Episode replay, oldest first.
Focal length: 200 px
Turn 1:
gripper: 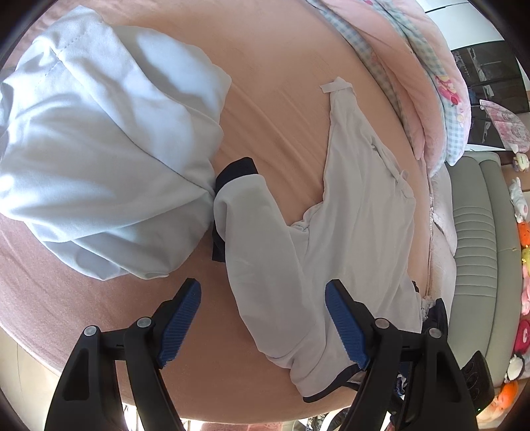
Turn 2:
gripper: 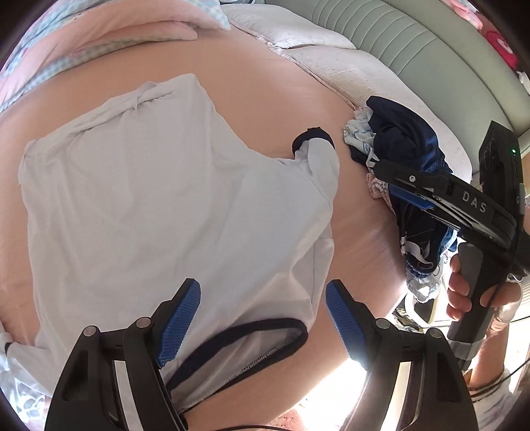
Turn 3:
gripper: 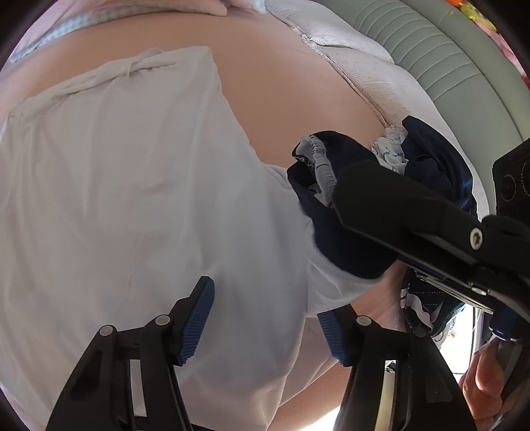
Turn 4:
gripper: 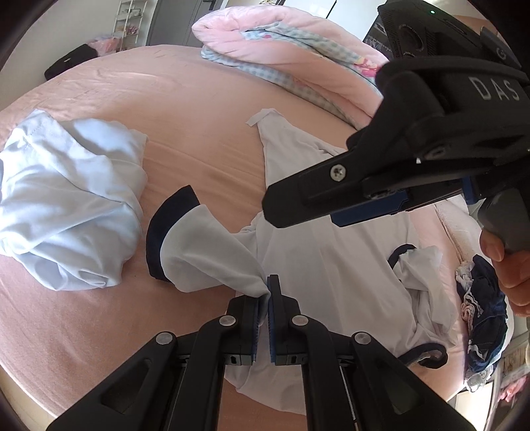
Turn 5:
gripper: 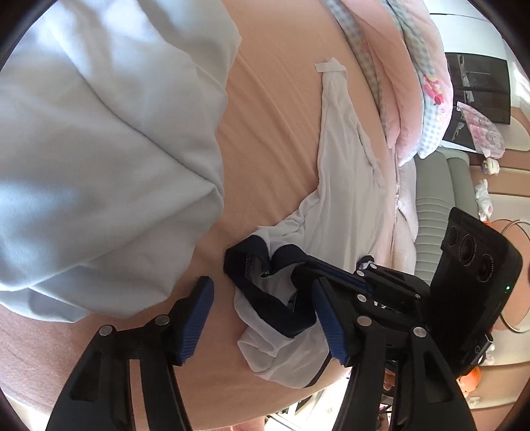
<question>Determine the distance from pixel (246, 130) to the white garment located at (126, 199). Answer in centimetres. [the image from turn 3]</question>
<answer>Best guess: 14.3 cm.</answer>
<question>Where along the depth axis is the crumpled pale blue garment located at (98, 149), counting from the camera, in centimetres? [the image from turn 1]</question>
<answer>It's 7.1 cm away.</answer>
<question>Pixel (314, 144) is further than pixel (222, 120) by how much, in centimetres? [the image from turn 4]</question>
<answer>by 4.9 cm</answer>
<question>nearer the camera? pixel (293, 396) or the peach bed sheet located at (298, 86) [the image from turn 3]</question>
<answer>Should be pixel (293, 396).</answer>
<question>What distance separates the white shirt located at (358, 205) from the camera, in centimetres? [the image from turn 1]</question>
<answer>It's 22.8 cm away.</answer>
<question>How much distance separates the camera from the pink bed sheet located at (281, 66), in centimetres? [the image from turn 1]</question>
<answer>It's roughly 22.4 cm from the lens.</answer>
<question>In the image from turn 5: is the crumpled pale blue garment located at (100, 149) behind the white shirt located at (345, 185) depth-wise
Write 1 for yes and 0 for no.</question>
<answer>0</answer>
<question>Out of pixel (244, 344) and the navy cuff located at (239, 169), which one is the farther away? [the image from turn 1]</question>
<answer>It's pixel (244, 344).</answer>
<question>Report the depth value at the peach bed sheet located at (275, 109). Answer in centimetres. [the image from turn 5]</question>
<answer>16.3 cm or so.</answer>
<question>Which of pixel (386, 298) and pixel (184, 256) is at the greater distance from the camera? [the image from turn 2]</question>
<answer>That's pixel (386, 298).</answer>
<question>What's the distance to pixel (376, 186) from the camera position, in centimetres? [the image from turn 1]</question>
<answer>About 30.8 cm from the camera.</answer>
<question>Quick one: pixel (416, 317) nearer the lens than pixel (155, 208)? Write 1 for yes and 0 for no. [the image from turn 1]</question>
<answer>0</answer>
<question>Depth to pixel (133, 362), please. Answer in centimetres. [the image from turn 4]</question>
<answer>The depth is 4.9 cm.</answer>
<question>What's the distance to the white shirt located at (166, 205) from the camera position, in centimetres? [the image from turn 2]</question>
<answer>It's about 20.7 cm away.</answer>
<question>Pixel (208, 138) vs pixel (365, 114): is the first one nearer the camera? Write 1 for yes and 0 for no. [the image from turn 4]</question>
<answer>1</answer>
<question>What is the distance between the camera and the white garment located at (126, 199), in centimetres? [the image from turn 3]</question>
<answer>Close to 14.2 cm.</answer>
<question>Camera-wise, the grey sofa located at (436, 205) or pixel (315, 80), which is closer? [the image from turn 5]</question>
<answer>Looks like pixel (315, 80).</answer>
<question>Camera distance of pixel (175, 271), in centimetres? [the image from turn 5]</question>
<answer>Roughly 7.7 cm from the viewpoint.</answer>
